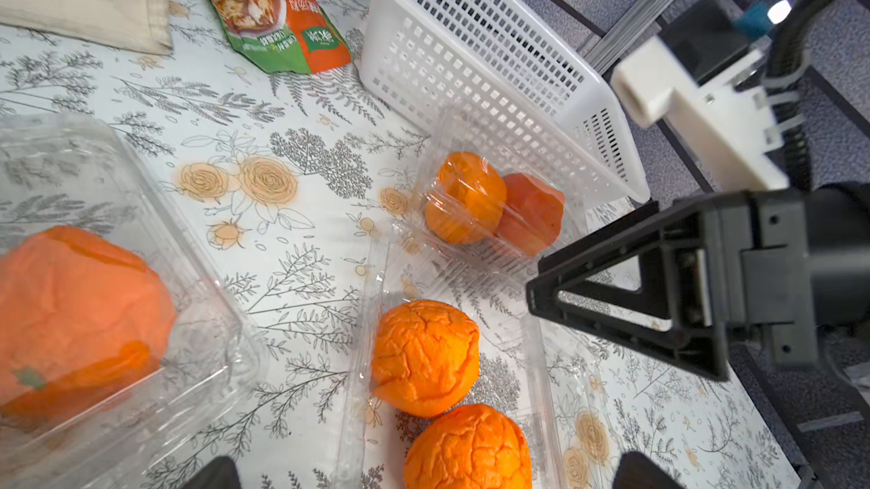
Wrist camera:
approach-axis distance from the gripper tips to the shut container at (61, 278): 0.06 m
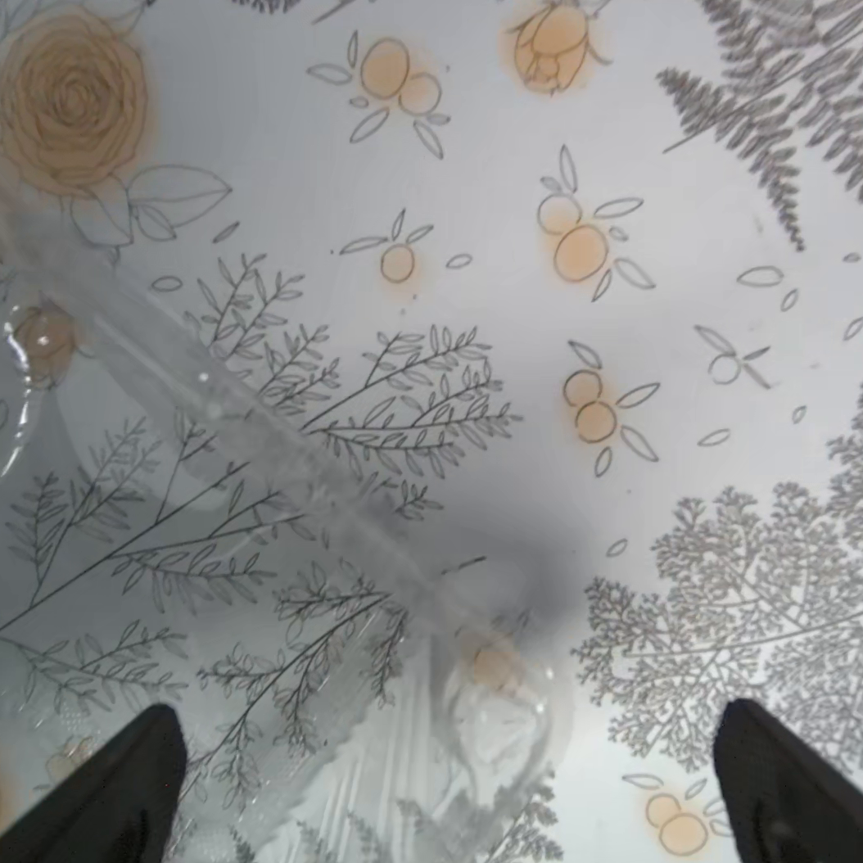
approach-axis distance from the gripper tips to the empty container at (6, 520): 0.05 m
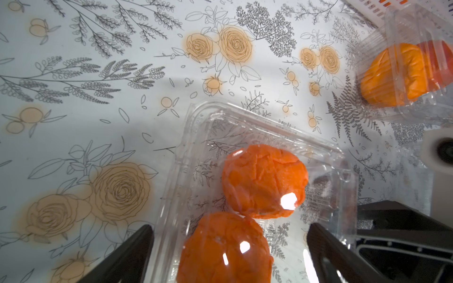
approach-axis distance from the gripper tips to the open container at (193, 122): 0.08 m
